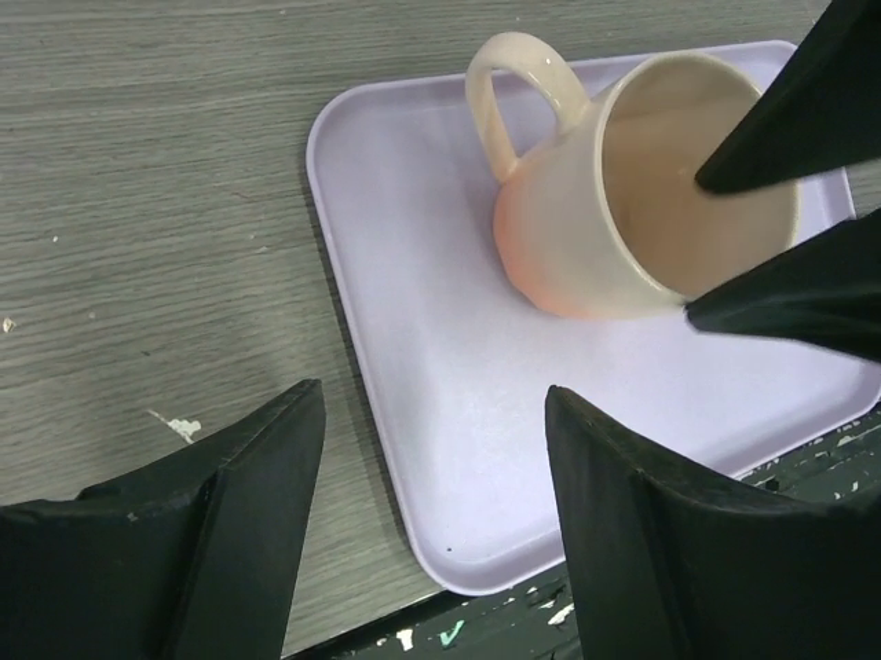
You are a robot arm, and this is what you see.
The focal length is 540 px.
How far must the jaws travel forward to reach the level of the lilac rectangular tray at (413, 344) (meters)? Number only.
0.062
